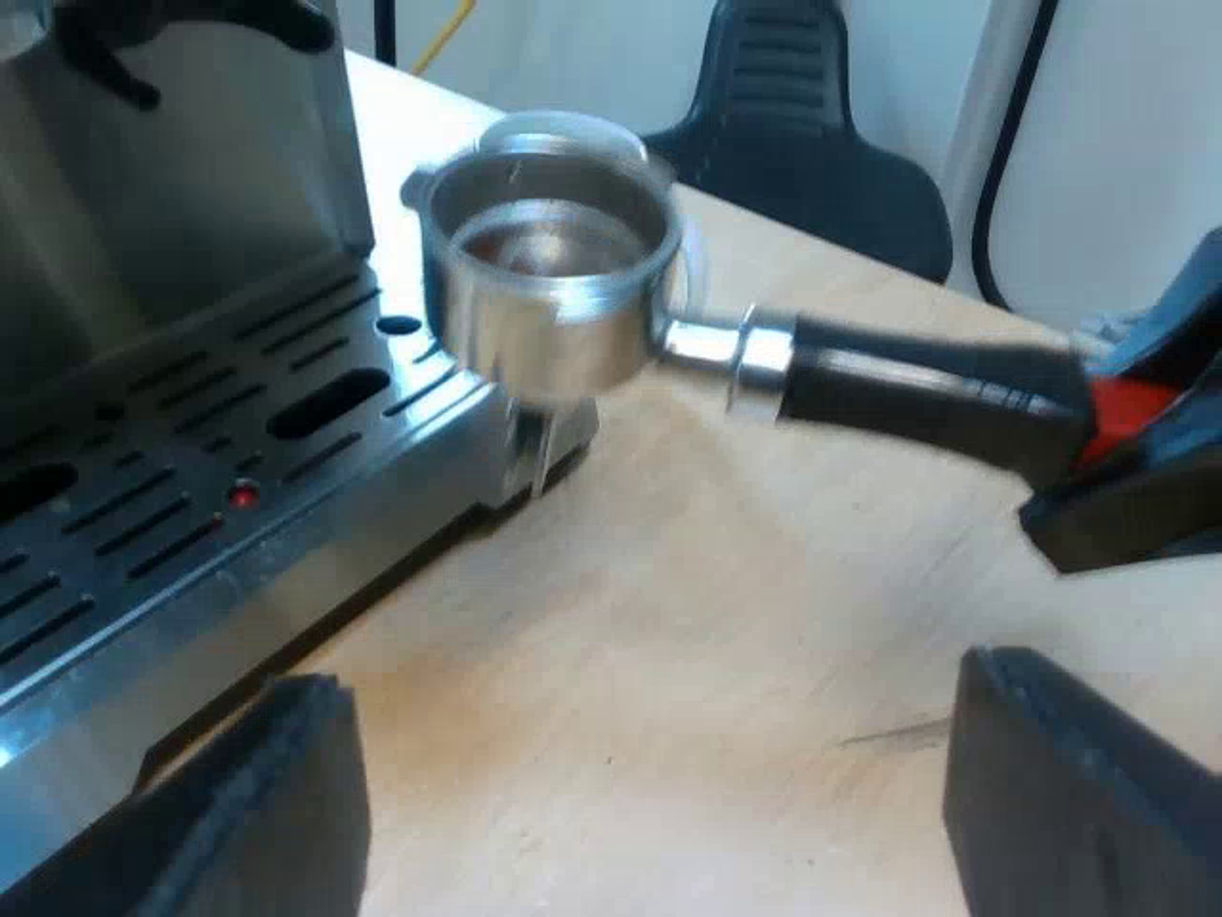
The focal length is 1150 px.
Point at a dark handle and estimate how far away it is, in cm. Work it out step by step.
Location: (1007, 405)
Edge pixels: (790, 371), (1092, 427)
Span in pixels = √((1092 − 790)² + (427 − 371)²) = 307 px
True span ≈ 6.9 cm
Distance from the camera = focal length × true span ÷ span in pixels = 1150 × 6.9 ÷ 307 = 25.8 cm
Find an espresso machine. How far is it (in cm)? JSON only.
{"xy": [239, 425], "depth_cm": 41.9}
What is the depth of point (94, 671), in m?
0.332
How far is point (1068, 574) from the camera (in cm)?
28.1
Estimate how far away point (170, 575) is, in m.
0.360
